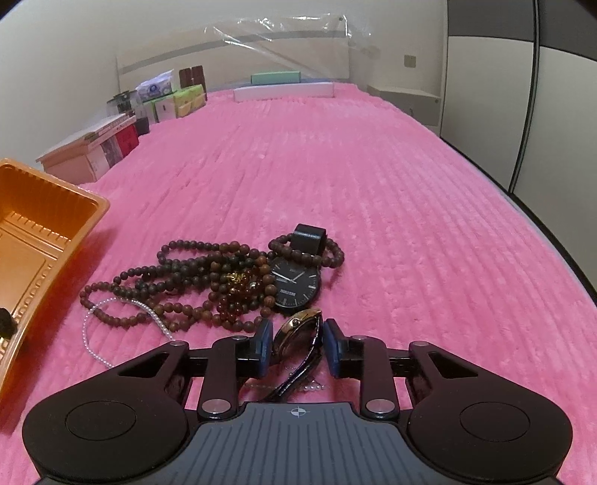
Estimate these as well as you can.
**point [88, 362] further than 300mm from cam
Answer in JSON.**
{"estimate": false}

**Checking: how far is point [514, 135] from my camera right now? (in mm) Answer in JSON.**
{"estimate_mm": 1044}

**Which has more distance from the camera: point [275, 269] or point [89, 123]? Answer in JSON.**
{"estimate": "point [89, 123]"}

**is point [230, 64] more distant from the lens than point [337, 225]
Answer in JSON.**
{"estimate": true}

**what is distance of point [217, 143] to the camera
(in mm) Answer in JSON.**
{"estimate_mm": 525}

